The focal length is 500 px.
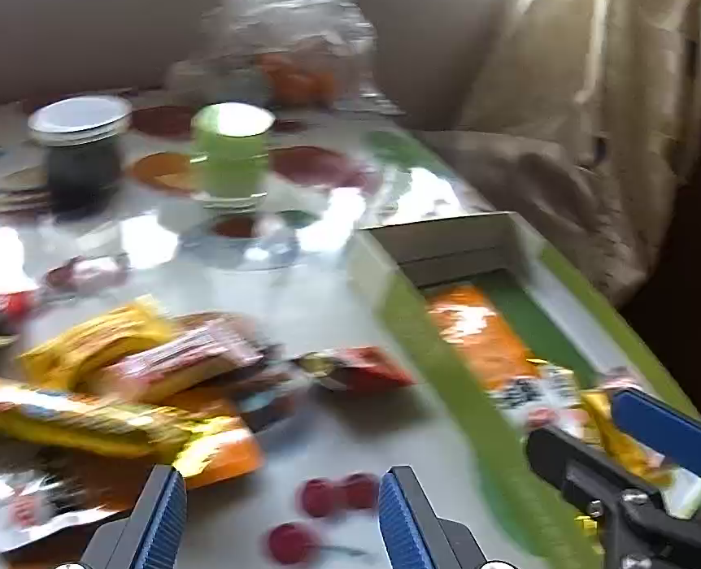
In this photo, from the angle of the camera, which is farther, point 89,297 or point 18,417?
point 89,297

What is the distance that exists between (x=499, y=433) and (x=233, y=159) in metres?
0.242

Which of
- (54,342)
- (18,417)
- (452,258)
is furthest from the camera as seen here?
(452,258)

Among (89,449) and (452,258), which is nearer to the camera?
(89,449)

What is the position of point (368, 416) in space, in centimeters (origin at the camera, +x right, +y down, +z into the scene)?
(1.0, 6.6, 24.6)

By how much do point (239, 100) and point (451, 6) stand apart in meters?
0.410

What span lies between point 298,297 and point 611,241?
1.838 ft

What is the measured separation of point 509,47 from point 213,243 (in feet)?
2.048

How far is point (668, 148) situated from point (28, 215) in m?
0.766

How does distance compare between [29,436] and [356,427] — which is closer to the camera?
[29,436]

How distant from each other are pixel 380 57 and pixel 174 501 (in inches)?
27.80

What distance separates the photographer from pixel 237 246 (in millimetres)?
324

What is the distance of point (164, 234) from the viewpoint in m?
0.317

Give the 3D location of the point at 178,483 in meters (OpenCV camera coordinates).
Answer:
(-0.039, 0.046, 0.104)

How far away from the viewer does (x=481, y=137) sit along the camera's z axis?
71.3cm

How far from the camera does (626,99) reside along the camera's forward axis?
0.598 m

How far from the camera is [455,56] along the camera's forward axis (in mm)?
740

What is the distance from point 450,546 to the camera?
3.29 inches

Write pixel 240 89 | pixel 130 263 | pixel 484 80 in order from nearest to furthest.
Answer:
pixel 130 263, pixel 240 89, pixel 484 80

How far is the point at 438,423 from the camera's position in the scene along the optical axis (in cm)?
25.3

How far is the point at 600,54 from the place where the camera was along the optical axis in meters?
0.581

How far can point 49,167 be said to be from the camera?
310 mm

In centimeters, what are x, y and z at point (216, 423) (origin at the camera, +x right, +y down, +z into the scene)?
(-5.5, 5.8, 19.7)
